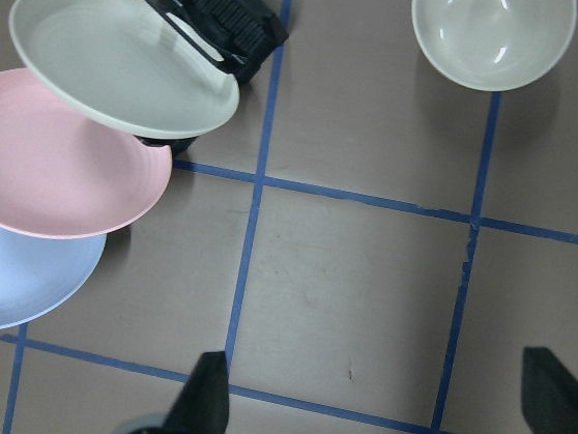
Aligning the TCP with the plate at (x=90, y=39) requires a shift to the left.
In the camera picture, the jaws need to travel toward the plate at (x=90, y=39) by going up.
Looking down the gripper's axis, the fingertips are behind the plate at (x=90, y=39) by 308 mm.
